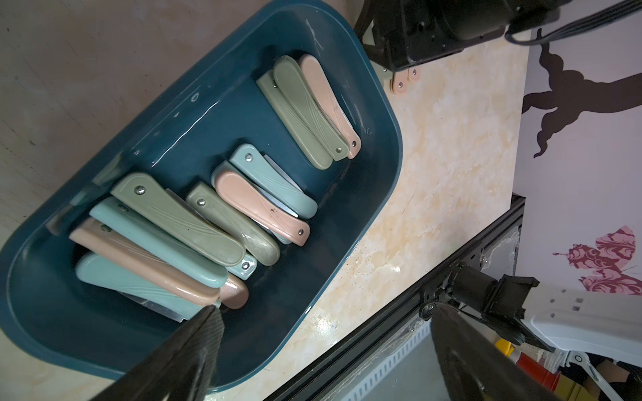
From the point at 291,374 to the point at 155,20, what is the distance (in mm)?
349

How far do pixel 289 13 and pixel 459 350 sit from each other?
0.602ft

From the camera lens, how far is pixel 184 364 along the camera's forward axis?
78 mm

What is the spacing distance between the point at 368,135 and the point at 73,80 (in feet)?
0.708

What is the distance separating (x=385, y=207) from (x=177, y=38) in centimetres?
27.0

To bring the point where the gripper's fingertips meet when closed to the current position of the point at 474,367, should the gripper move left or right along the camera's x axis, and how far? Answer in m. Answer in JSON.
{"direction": "right", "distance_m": 0.045}

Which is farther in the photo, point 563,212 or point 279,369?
point 563,212

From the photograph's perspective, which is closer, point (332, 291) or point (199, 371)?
point (199, 371)

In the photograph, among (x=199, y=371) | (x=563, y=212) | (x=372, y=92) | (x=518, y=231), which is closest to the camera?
(x=199, y=371)

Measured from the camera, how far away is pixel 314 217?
23.7cm

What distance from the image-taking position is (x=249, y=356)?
0.566 ft

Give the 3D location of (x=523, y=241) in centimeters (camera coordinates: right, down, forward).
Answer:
(56.3, 12.2, 62.7)

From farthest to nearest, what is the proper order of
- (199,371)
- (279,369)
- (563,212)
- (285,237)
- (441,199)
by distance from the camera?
1. (563,212)
2. (441,199)
3. (279,369)
4. (285,237)
5. (199,371)

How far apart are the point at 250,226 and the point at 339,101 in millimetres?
138

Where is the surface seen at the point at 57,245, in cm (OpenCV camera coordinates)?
(-15.2, 2.7, 12.8)

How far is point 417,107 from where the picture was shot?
297 mm

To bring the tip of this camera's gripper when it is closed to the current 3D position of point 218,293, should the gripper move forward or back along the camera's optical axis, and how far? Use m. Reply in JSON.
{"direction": "forward", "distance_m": 0.081}

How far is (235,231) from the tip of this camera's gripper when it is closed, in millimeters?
122

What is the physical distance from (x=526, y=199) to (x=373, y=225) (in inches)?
21.89

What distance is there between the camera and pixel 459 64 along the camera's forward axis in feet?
1.066

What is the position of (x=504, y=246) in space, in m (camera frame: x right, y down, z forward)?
(0.461, 0.122, 0.567)

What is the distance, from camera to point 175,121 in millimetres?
161

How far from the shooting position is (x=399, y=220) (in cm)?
33.1

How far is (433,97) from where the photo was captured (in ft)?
1.014

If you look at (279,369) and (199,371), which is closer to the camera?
(199,371)

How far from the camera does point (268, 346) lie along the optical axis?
17.4cm

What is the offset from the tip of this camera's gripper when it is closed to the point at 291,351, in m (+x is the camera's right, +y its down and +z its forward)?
(-0.037, 0.126, 0.176)
